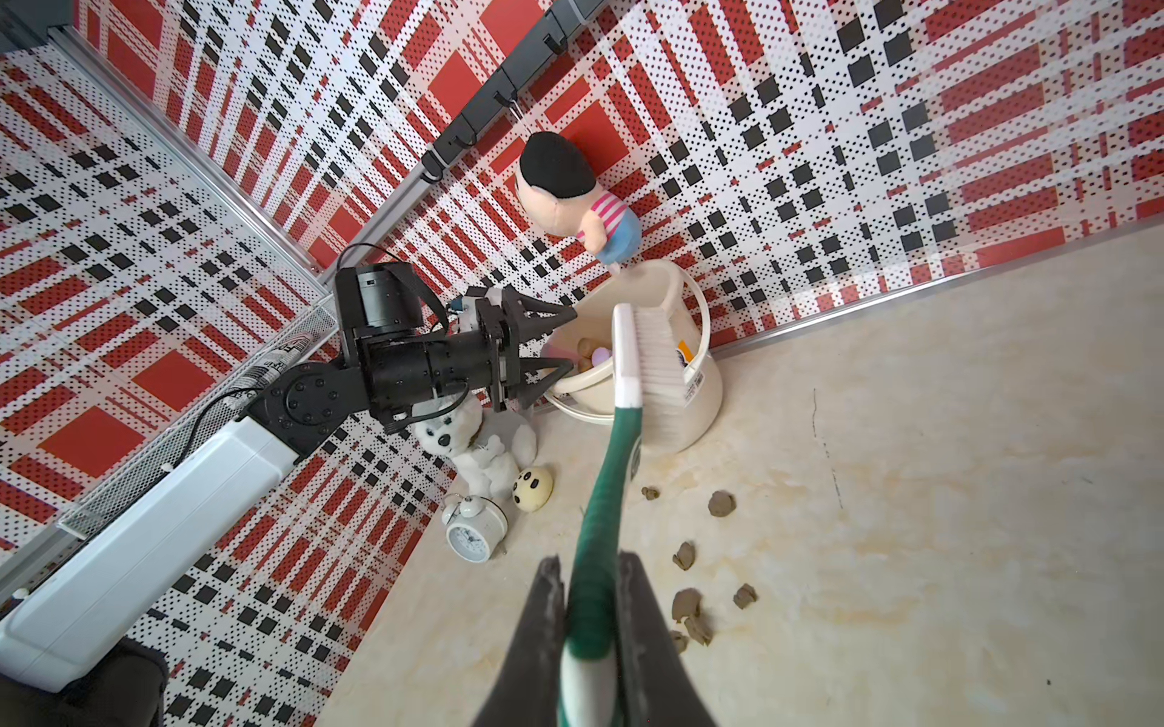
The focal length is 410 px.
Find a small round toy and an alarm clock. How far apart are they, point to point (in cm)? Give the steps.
Small round toy: at (535, 480), depth: about 64.4 cm
Alarm clock: at (474, 521), depth: about 59.7 cm
Difference in the image plane: about 9.4 cm
Depth difference = 64.4 - 59.7 = 4.7 cm
Distance = sqrt(difference in the image plane^2 + depth difference^2) = sqrt(9.4^2 + 4.7^2) = 10.5 cm
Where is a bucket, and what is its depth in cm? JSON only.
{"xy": [648, 286], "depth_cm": 55.2}
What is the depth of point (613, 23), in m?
0.44
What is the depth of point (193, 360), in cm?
66.6
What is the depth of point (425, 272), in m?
0.77
